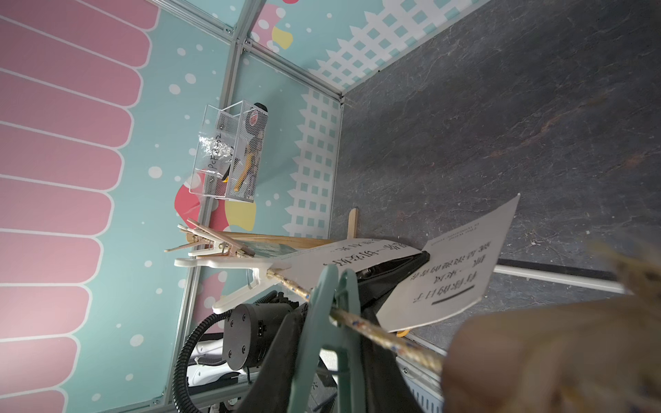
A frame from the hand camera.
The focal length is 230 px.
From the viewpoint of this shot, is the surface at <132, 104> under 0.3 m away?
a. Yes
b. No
b
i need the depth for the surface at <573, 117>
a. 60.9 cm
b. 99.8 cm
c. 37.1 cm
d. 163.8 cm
c
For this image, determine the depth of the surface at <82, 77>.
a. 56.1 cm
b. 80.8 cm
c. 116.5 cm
a
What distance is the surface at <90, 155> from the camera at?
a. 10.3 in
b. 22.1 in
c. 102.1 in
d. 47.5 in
b
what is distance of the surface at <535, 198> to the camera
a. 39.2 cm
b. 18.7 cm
a
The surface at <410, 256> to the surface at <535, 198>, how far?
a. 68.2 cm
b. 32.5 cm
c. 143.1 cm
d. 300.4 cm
b
